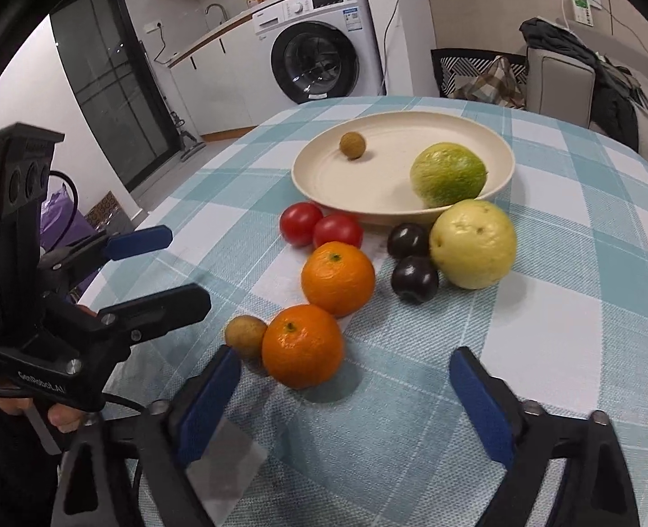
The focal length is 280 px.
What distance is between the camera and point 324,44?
3.548 ft

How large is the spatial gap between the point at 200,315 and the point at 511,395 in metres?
0.129

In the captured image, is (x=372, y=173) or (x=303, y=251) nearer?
(x=303, y=251)

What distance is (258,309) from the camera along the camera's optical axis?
0.176 metres

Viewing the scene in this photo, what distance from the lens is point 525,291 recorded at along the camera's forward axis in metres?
0.130

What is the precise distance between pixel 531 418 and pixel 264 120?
191.5cm

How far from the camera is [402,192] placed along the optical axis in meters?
0.211

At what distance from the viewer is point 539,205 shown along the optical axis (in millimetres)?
169

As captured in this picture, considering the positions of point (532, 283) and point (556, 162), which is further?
point (556, 162)

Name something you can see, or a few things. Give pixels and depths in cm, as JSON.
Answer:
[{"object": "cream plate", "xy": [326, 181], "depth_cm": 24.9}]

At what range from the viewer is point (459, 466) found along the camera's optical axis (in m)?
0.085

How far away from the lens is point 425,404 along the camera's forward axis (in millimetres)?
110

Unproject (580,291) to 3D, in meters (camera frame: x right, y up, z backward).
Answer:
(0.158, -0.015, -0.115)

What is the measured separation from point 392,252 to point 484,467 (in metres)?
0.126

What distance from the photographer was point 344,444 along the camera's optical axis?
0.107 metres

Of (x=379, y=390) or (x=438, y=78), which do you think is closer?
(x=379, y=390)

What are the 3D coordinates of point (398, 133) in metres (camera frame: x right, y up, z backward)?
(0.081, 0.148, -0.280)

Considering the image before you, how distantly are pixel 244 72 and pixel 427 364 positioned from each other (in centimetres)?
185.3
